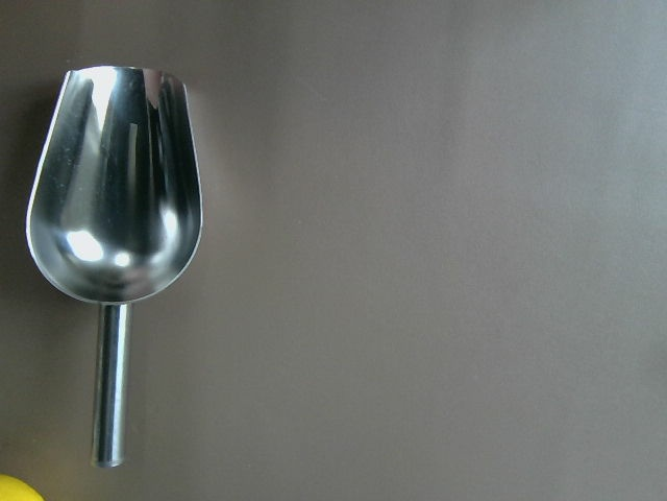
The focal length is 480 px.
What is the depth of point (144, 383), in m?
0.332
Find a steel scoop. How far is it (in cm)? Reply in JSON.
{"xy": [115, 221], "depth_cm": 29.9}
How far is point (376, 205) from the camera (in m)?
0.336
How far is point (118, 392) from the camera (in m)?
0.279
